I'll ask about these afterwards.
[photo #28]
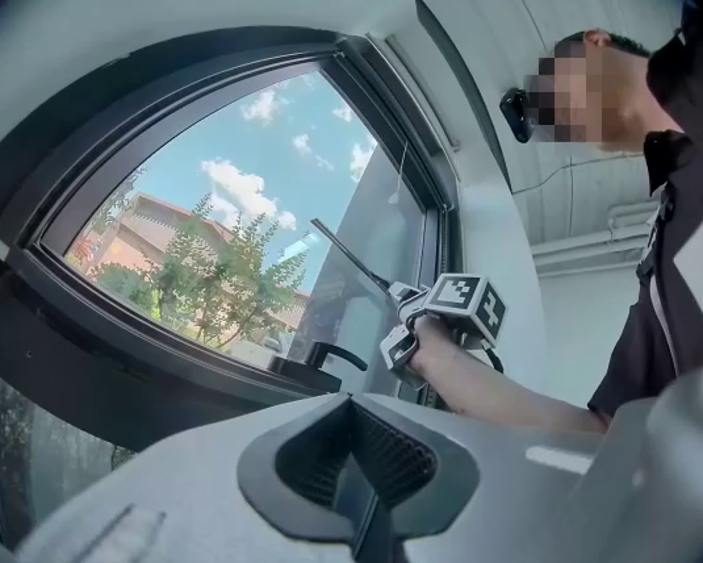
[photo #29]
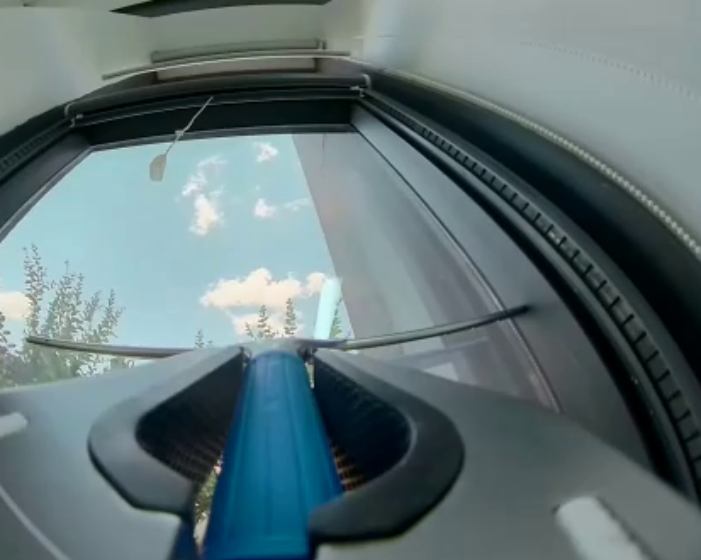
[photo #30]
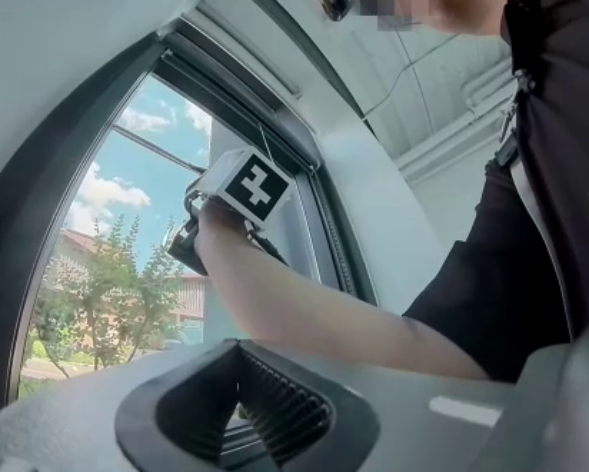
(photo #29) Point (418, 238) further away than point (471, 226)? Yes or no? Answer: Yes
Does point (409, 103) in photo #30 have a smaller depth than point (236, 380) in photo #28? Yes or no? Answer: No
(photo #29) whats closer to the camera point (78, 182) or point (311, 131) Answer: Point (78, 182)
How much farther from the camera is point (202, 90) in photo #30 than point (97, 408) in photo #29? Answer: 0.439 meters
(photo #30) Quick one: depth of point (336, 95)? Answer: Roughly 1.027 meters
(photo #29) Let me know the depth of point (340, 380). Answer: Roughly 0.086 meters
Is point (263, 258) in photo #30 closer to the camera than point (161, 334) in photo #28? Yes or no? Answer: No
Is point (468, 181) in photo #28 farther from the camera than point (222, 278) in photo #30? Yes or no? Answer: Yes
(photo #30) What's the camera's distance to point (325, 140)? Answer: Roughly 0.980 meters
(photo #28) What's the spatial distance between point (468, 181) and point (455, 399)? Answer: Roughly 1.031 meters
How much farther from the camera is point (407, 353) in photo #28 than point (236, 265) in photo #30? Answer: 0.040 meters
